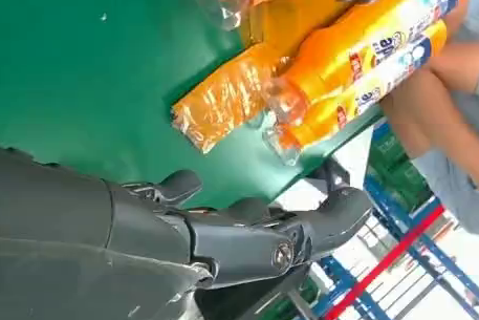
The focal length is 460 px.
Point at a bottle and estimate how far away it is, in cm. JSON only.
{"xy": [332, 113], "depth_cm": 57.1}
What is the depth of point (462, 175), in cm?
74.5
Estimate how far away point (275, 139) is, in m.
0.599
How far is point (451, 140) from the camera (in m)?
0.665
